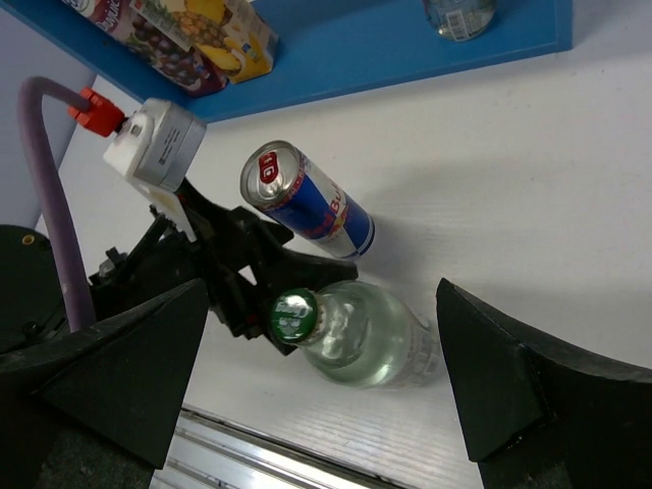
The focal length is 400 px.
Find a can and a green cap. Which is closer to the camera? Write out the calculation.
Can: pixel (281, 182), depth: about 27.4 cm
Green cap: pixel (295, 310), depth: about 19.6 cm
Depths: 19.6 < 27.4
Answer: green cap
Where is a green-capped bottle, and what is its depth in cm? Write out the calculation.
Location: (361, 336)
Edges: (325, 374), (389, 293)
Apparent size = sqrt((389 - 325)^2 + (374 - 293)^2) = 103 px
Actual size: about 5.7 cm
Depth = focal length * actual size / apparent size = 400 * 5.7 / 103 = 22.1 cm
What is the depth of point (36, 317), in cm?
15.7
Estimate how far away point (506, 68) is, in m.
0.366
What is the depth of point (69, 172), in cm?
73.3
